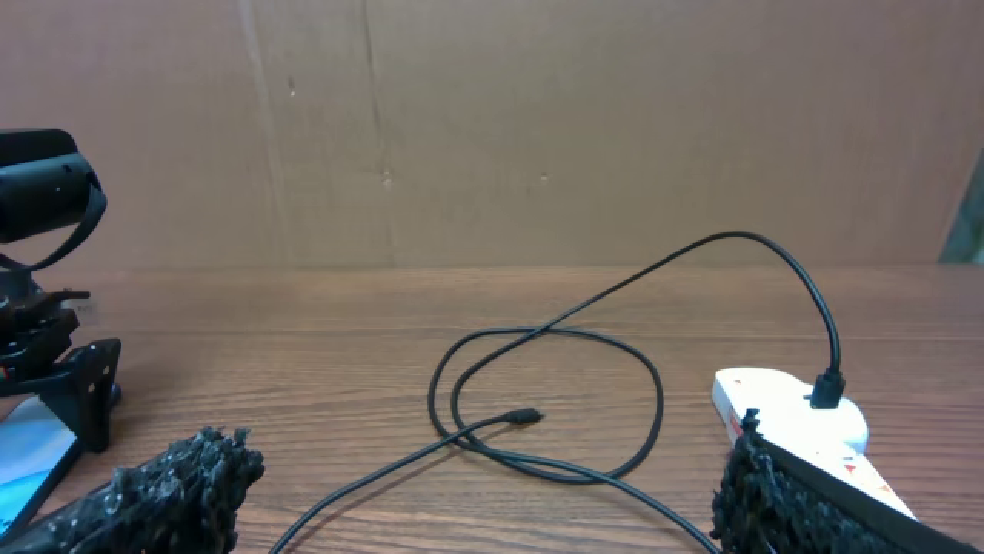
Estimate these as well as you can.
1. Looking at the image, does the phone sit to the right of the end effector?
No
2. Tell the distance of the fingers tips to the connector at <827, 390>.
27.2cm away.
